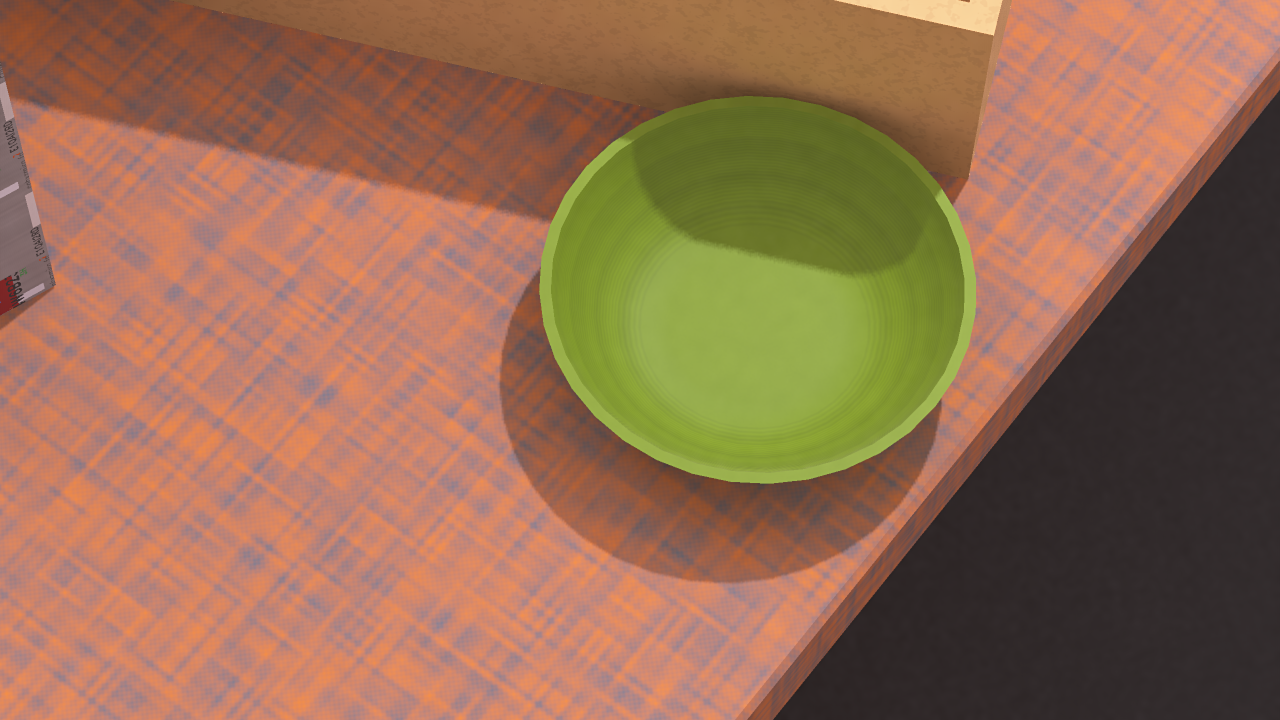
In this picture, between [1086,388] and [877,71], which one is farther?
[1086,388]

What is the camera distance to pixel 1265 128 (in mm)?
1977

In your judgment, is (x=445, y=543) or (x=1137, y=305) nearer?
(x=445, y=543)

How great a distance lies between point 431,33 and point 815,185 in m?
0.113

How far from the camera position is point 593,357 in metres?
1.049

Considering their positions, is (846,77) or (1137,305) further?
(1137,305)

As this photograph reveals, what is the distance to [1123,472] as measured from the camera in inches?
74.52

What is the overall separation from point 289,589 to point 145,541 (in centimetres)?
4.0

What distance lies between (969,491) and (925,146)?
819 millimetres

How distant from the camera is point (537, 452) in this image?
1.052m

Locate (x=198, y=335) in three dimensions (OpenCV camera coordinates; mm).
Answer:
(-117, -6, 1066)

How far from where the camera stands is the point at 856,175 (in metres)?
1.072

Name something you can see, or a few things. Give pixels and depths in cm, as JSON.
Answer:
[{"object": "bowl", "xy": [757, 289], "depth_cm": 107.0}]

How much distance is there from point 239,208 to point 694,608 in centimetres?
16.8

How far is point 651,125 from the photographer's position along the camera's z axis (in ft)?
3.497

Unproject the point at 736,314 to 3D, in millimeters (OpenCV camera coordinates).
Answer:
(26, -12, 1067)

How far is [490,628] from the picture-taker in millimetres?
1030

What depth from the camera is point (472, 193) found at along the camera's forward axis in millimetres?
1087
